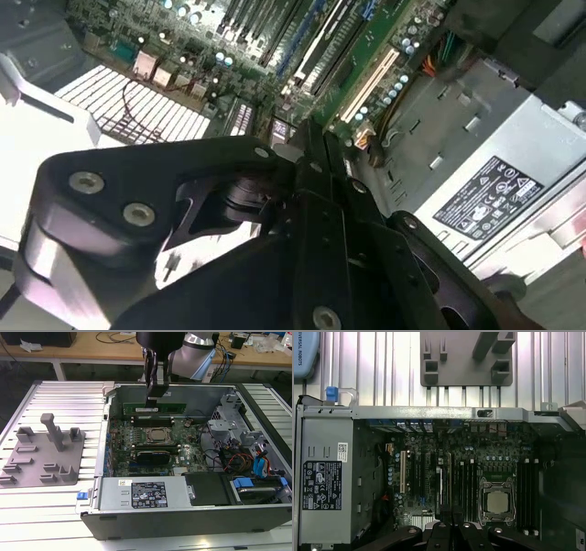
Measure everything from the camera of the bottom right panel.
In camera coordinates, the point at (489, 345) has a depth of 35.3 cm.
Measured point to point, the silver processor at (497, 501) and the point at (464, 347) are 34.6 cm apart.
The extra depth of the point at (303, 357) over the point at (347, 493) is 13.1 cm.
